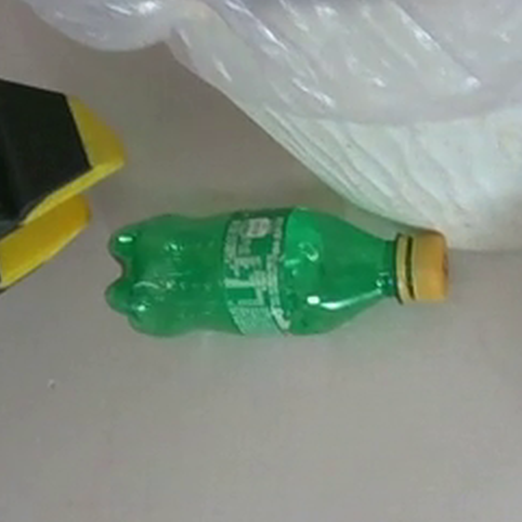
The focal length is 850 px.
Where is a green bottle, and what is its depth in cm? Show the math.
Pixel: (250, 273)
Endpoints: (122, 271), (447, 271)
Apparent size = 447 − 122 = 325 px
Actual size ≈ 15.4 cm
Depth = focal length × actual size ÷ apparent size = 850 × 15.4 ÷ 325 = 40.3 cm
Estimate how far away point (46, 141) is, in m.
0.35
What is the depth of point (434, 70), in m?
0.18
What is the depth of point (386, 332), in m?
0.41
